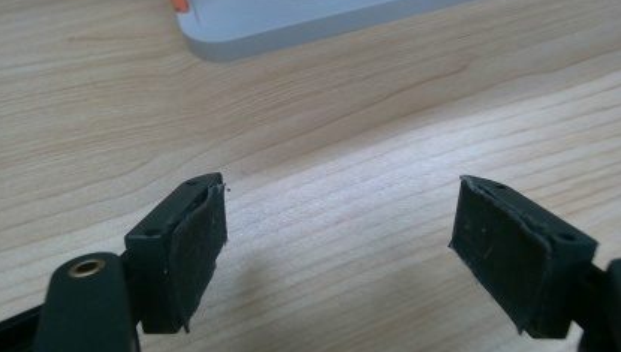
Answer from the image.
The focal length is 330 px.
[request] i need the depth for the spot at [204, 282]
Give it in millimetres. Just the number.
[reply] 82
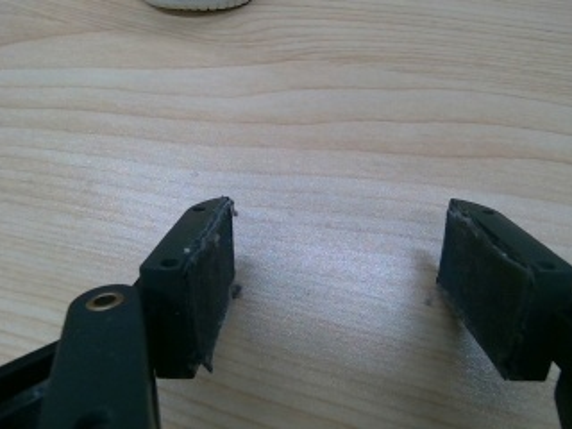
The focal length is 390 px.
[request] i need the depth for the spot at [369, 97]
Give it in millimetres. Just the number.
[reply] 140
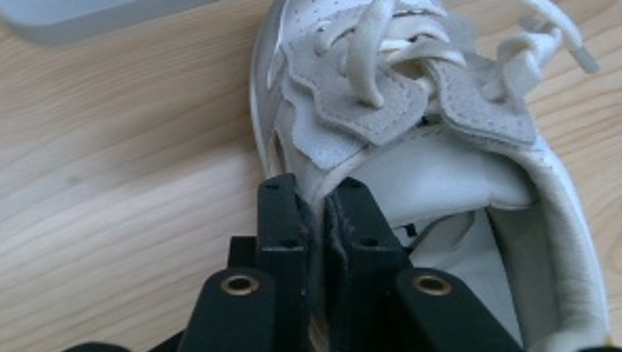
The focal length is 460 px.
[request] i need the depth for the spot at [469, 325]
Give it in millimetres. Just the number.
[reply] 65
